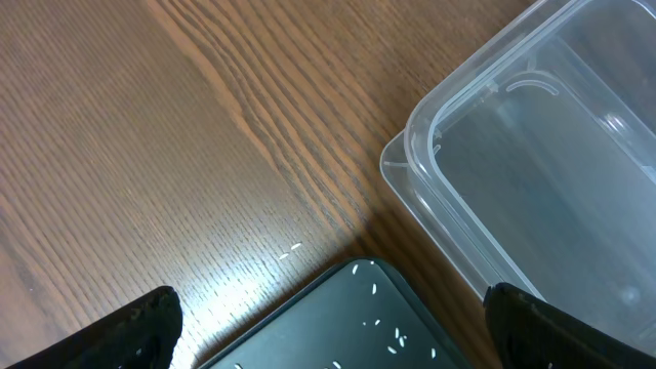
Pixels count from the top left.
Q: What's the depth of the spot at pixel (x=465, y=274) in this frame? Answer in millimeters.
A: Looks like 215 mm.
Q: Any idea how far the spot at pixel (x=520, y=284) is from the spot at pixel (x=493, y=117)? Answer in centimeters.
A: Looks like 10.9 cm.
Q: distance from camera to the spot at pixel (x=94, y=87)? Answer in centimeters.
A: Somewhere near 24.4 cm.
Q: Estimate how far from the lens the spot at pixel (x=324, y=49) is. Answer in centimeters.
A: Its depth is about 23.1 cm.
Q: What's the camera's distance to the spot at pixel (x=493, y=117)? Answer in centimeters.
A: I'd say 21.8 cm.
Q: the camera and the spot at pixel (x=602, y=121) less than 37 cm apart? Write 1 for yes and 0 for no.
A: 1
